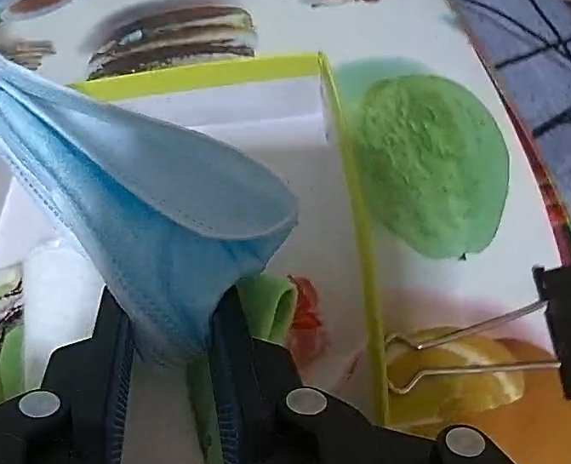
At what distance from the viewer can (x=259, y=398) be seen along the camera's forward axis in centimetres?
8.5

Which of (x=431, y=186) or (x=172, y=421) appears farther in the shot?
(x=431, y=186)

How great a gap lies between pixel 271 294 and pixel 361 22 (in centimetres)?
18.5

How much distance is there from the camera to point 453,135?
0.211m

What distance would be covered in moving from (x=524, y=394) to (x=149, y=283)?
12.8cm

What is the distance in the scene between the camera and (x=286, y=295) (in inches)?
4.72

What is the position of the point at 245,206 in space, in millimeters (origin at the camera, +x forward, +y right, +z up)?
(117, -9, 6)

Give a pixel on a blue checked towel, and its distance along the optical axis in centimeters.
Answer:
[548,60], 47.0 centimeters

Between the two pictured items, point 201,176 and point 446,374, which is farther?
point 446,374

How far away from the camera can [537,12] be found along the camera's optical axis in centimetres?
48.8

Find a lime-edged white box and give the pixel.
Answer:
[352, 146]

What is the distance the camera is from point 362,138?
21.4 cm

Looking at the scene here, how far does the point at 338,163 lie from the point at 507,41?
1.290 feet

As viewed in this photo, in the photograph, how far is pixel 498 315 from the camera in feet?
0.561

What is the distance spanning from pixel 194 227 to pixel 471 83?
6.78 inches

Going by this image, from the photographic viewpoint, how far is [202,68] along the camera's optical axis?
200 millimetres

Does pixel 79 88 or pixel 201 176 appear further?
pixel 79 88

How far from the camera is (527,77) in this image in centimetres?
46.9

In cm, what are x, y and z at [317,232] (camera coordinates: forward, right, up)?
(19.0, 1.2, 0.0)
